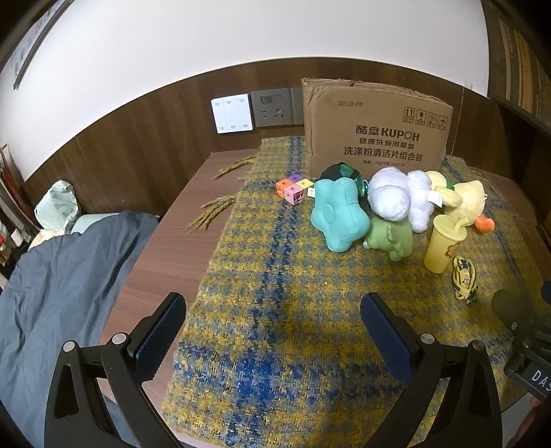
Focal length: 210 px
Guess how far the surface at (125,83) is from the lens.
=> 38.6 cm
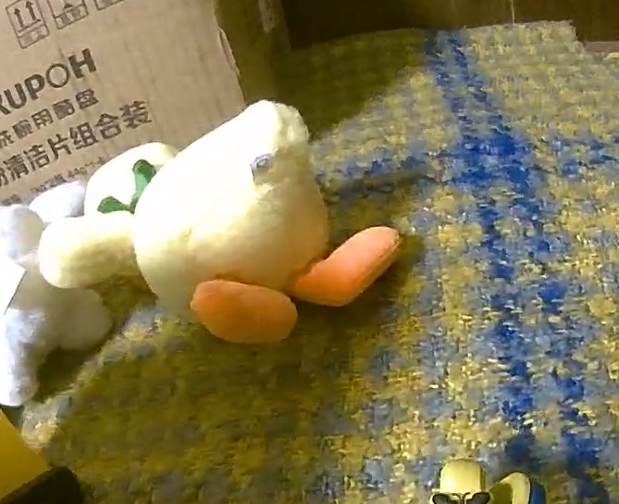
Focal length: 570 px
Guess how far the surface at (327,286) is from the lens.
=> 17.9 cm
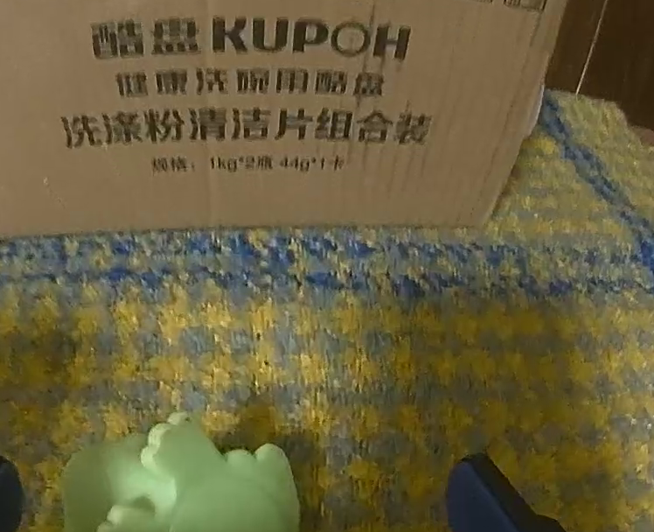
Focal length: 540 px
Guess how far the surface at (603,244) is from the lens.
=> 25.6 cm
